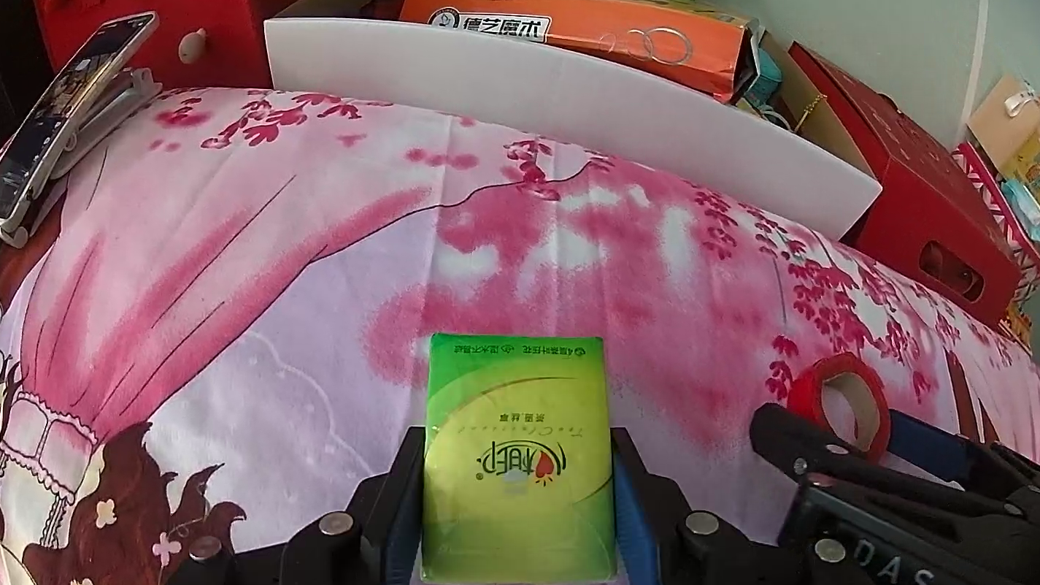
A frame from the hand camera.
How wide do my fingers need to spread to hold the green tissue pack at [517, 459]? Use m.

0.04 m

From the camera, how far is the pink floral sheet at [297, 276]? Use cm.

15 cm

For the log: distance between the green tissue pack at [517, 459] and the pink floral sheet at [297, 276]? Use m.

0.10 m

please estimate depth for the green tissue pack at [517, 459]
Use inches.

4 in

